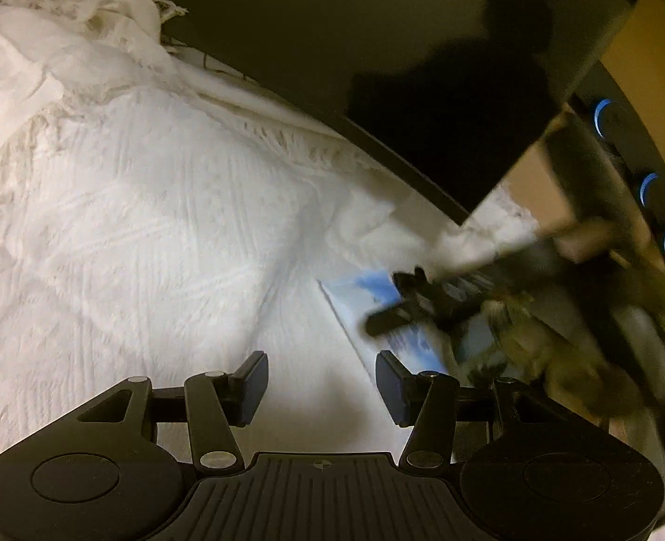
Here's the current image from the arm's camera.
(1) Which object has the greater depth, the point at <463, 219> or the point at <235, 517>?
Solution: The point at <463, 219> is the more distant one.
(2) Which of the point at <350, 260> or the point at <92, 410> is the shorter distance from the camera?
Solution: It looks like the point at <92, 410> is nearer.
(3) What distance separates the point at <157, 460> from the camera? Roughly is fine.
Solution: Roughly 55 millimetres from the viewpoint.
